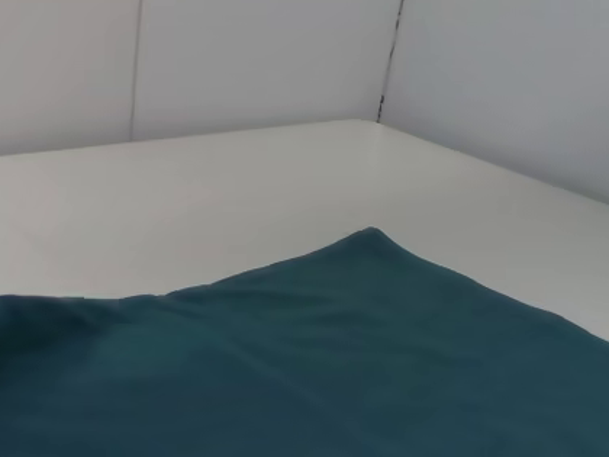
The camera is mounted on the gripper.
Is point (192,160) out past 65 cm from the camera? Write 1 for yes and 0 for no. 1
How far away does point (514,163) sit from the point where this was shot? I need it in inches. 40.6 in
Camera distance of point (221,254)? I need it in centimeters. 66.8 cm
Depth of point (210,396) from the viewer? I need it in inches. 18.7 in
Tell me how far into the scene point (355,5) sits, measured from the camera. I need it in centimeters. 108.0 cm
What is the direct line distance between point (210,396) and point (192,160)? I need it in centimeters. 44.4 cm
